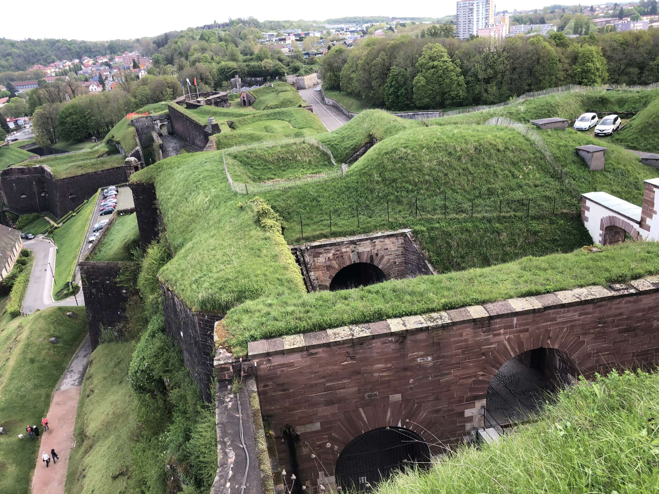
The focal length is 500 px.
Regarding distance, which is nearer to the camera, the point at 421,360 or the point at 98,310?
the point at 421,360

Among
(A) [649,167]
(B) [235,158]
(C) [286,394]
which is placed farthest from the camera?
(B) [235,158]

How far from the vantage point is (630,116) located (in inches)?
1147

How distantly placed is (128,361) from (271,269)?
14.4 m

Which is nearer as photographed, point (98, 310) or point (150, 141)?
point (98, 310)

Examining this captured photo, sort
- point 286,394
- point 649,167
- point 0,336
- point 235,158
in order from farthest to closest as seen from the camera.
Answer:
point 0,336
point 235,158
point 649,167
point 286,394

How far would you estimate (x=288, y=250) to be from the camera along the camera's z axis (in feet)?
54.7

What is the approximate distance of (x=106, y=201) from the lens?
50.9 meters

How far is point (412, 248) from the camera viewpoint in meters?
19.2

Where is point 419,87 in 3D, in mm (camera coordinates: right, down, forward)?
(10482, -18556, 58156)

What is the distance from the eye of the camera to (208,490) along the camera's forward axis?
11.1 meters

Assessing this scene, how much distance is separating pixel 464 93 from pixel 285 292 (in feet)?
160

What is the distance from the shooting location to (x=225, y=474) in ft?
26.6

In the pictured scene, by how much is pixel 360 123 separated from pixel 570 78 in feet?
103

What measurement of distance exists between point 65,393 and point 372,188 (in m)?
20.4

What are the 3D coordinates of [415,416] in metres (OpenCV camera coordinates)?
(2.00, 3.92, 11.60)

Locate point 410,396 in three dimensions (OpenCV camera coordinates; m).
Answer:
(1.85, 3.40, 11.37)

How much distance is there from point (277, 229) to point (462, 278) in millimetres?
7897

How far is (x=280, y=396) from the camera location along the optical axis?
10.7 metres

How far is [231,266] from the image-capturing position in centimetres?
1538

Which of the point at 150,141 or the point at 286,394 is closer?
the point at 286,394

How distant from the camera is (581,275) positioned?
1220 cm

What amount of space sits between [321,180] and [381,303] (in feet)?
39.2
